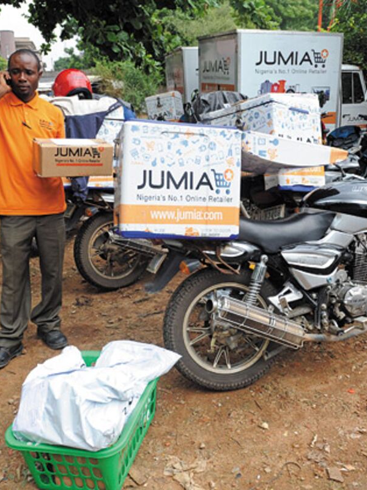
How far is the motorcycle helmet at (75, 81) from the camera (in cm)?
524.2
